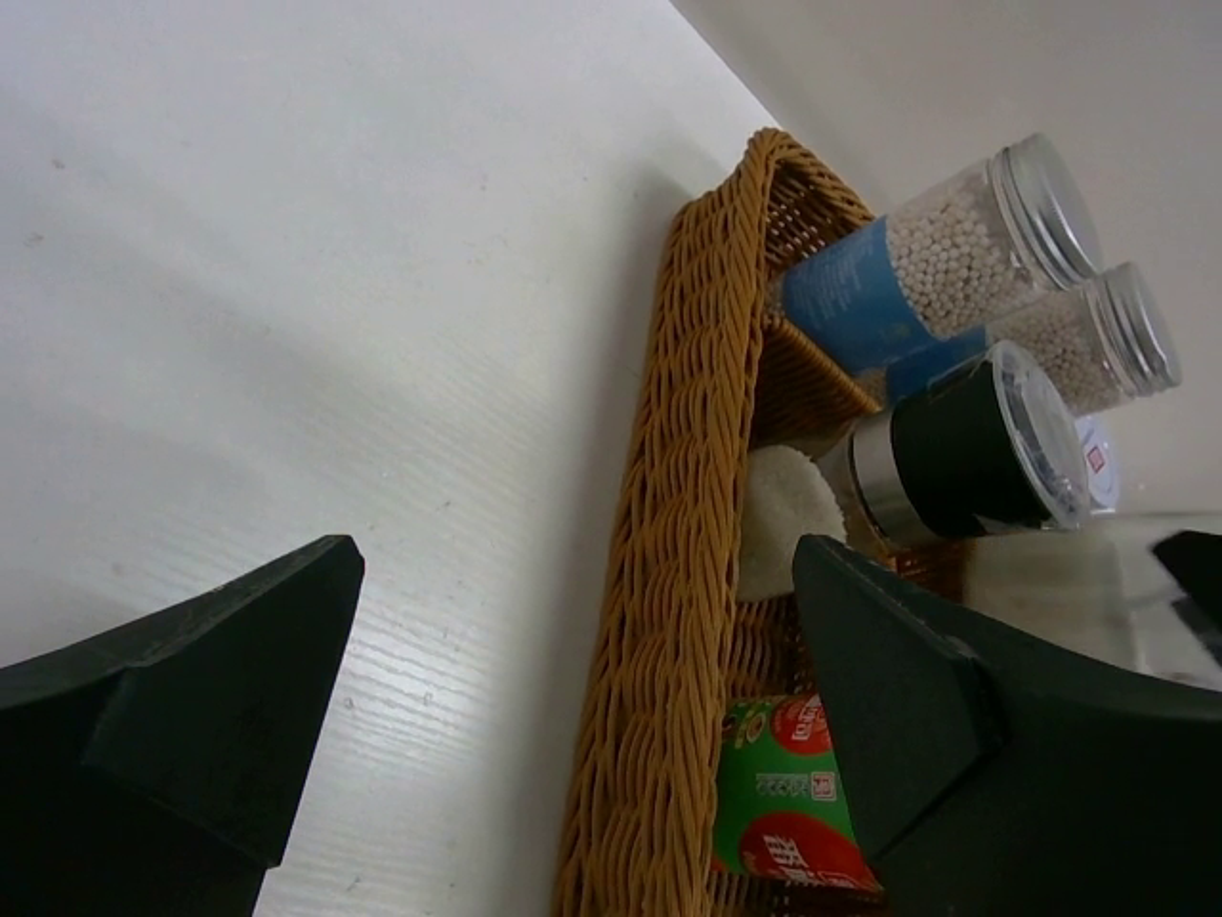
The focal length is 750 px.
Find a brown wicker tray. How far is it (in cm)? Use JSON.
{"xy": [736, 377], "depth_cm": 26.3}
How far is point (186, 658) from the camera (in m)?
0.089
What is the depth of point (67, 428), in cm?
18.1
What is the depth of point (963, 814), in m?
0.081
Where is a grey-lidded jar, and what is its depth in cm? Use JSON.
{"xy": [999, 237], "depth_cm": 26.4}
